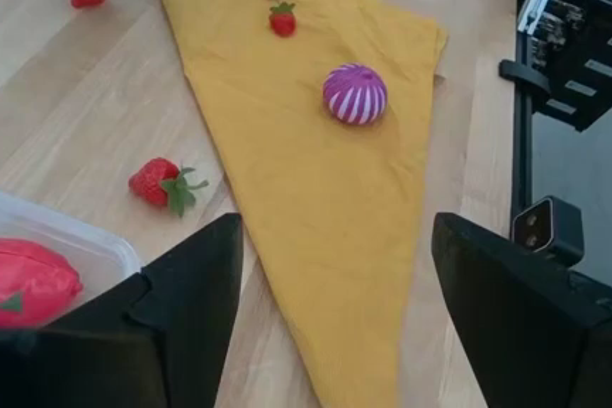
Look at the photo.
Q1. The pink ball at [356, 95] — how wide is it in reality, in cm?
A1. 5.2cm

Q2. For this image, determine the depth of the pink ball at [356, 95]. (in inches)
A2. 14.8in

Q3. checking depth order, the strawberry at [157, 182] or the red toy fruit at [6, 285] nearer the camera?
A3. the red toy fruit

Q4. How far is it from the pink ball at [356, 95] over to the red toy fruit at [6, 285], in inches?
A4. 10.6in

